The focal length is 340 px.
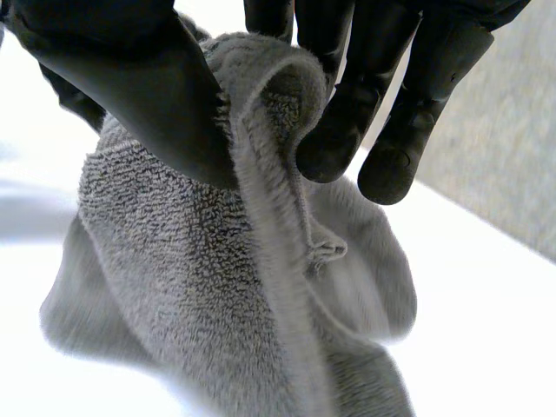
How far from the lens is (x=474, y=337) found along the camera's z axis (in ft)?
1.109

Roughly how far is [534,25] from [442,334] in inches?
19.90

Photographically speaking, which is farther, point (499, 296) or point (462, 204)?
point (462, 204)

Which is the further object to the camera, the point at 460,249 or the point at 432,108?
the point at 460,249

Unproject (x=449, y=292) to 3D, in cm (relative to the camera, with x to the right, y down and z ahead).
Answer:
(20.2, 10.0, 39.3)

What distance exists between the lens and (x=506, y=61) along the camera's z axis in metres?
0.557

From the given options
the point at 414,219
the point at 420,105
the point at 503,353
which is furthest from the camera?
the point at 414,219

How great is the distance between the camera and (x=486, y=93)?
1.926 ft

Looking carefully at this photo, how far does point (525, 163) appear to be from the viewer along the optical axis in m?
0.552

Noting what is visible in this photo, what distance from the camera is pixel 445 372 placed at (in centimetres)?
29.0

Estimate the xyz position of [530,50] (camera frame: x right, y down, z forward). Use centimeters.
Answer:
(40.0, -24.3, 53.1)

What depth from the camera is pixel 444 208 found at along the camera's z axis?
61.4 centimetres

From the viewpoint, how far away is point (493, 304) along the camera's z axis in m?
0.395

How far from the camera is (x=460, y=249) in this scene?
0.494 m

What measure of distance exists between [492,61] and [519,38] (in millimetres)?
46

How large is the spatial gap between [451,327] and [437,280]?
0.078m

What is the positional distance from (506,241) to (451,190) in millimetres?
137

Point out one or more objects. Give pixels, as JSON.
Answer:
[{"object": "towel", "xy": [173, 261]}]
